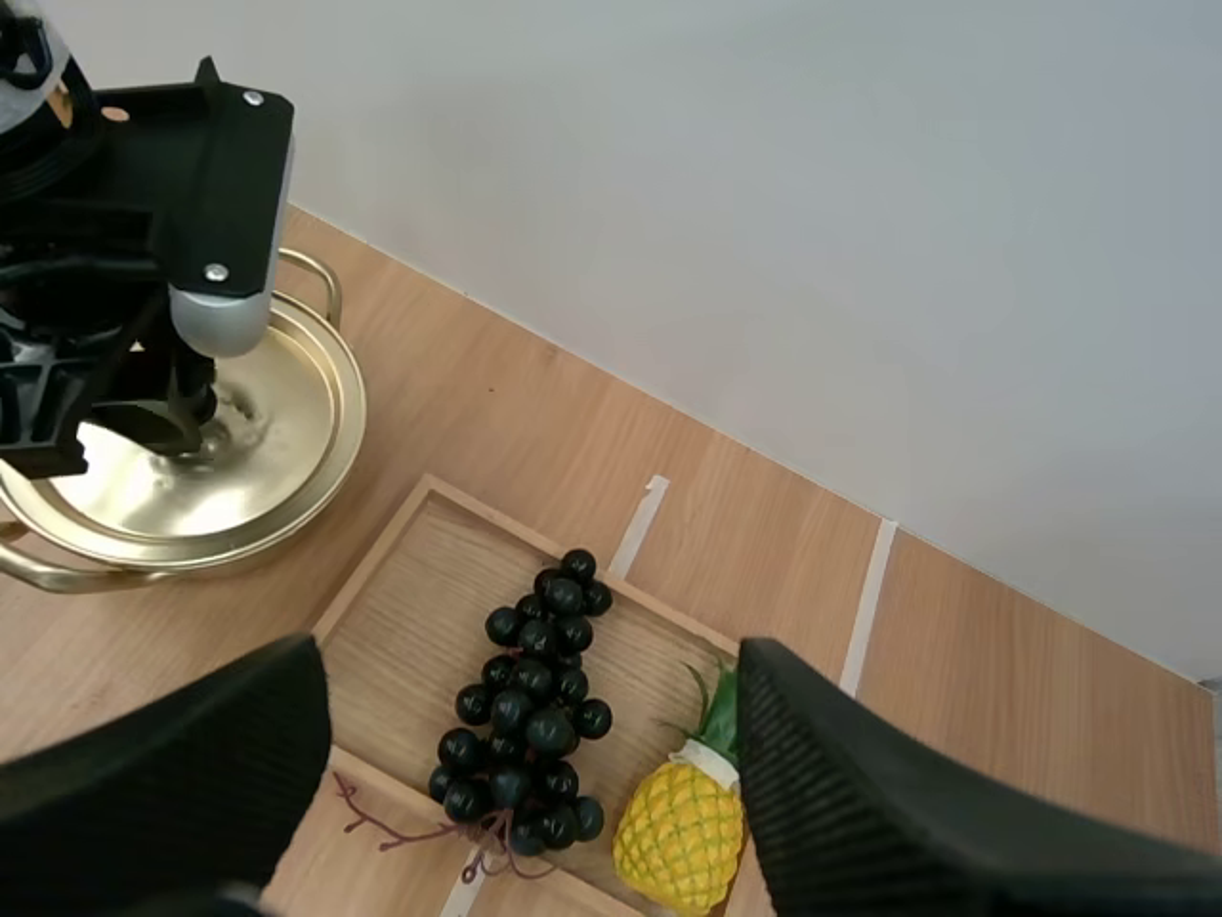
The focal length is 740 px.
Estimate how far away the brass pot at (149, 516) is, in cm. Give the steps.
Actual size ≈ 18.0 cm
Edges: (32, 585), (346, 348)
Size in pixels = sqrt((346 - 32)^2 + (585 - 348)^2) = 393 px
Distance from the camera = focal length * actual size / size in pixels = 740 * 18.0 / 393 = 33.9 cm
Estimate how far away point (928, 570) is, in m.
0.526
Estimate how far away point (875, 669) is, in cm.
47.9
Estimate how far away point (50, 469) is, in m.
0.253
